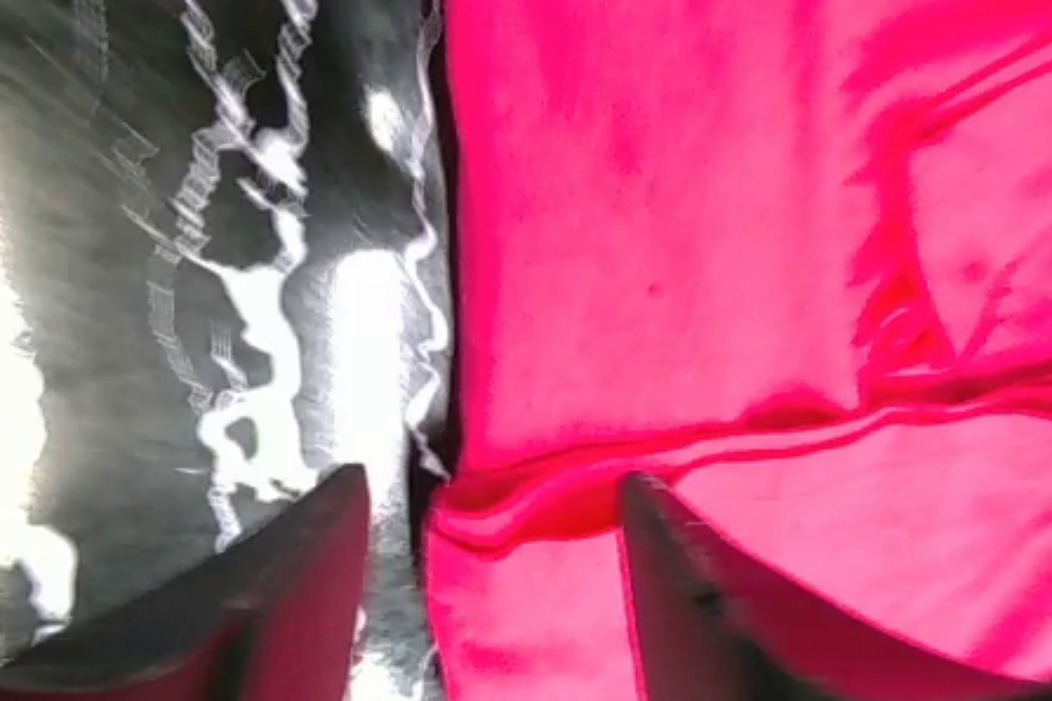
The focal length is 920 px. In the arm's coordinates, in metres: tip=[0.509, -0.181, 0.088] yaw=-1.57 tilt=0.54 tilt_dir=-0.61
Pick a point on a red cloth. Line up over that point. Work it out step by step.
Red cloth: pixel (846, 90)
Where the gripper would land: (399, 327)
Error right in the picture ≈ 0.101 m
Error up in the picture ≈ 0.051 m
Picture right, in the arm's axes = (cos(yaw), sin(yaw)) = (cos(-1.57), sin(-1.57)) = (0.001, -1.000)
Picture up, in the arm's axes = (-sin(yaw), cos(yaw)) = (1.000, 0.001)
Move = error right × picture right + error up × picture up = 0.101 × (0.001, -1.000) + 0.051 × (1.000, 0.001) = (0.051, -0.101) m
Goal = tip + move = (0.509, -0.181) + (0.051, -0.101) = (0.560, -0.282) m
Length of the move = √(0.051² + (-0.101)²) = 0.113 m
Lined up already (within 0.02 m)? 0.113 ≥ 0.02, so no
